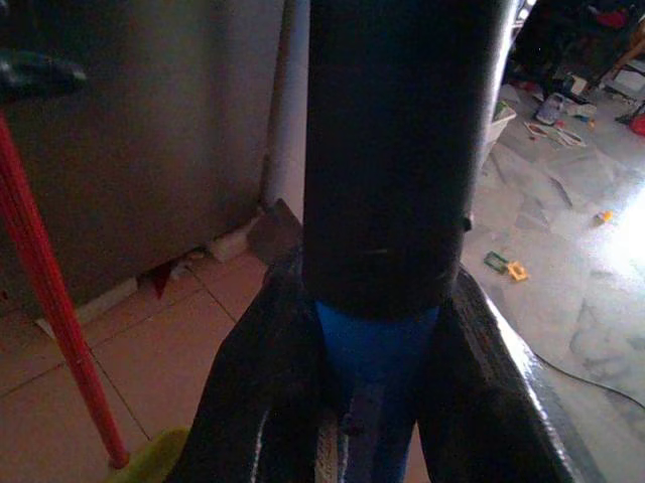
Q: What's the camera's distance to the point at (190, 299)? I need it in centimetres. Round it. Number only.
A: 101
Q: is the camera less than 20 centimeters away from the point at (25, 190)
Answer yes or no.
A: No.
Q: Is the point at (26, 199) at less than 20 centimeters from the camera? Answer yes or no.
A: No.
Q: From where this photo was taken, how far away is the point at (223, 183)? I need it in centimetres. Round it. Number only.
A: 95
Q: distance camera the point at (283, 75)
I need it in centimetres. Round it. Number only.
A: 97
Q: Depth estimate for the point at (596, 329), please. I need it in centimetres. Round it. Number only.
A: 126
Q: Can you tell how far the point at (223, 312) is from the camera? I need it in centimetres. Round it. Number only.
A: 100
